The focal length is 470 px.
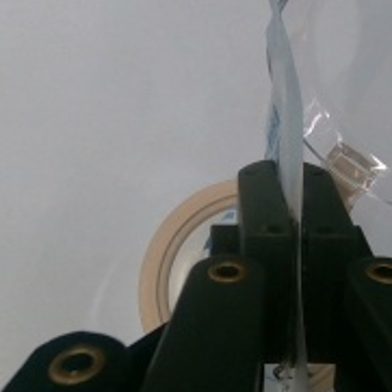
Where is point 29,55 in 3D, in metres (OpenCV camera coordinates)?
(-0.097, -0.083, 0.293)

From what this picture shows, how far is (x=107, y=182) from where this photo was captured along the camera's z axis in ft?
0.881

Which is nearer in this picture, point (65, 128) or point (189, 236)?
point (189, 236)

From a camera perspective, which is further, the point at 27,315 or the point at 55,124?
the point at 55,124

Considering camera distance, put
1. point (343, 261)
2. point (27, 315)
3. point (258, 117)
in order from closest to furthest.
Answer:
point (343, 261) < point (27, 315) < point (258, 117)

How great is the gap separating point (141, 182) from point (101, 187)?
0.89 inches

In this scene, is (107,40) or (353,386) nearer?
(353,386)

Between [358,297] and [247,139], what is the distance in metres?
0.207

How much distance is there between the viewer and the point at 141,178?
0.268 metres

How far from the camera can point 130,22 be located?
29.6 centimetres

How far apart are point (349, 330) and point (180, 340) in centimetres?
3.1

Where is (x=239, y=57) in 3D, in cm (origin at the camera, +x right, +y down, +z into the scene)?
(2.7, -8.4, 28.6)

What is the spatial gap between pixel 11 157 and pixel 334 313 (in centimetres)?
23.4

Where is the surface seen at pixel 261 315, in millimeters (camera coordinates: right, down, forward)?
(10, 18, 68)

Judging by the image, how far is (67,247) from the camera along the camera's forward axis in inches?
10.23

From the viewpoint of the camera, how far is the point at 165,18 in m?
0.295

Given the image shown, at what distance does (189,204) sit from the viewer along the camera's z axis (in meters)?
0.166

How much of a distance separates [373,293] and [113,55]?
0.253m

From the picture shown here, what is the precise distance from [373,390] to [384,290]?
0.050ft

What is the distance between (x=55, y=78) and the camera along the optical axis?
11.34 inches

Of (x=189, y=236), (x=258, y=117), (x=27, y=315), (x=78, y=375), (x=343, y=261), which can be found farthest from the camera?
(x=258, y=117)

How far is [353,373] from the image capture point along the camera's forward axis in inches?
2.95

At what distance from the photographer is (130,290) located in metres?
0.252
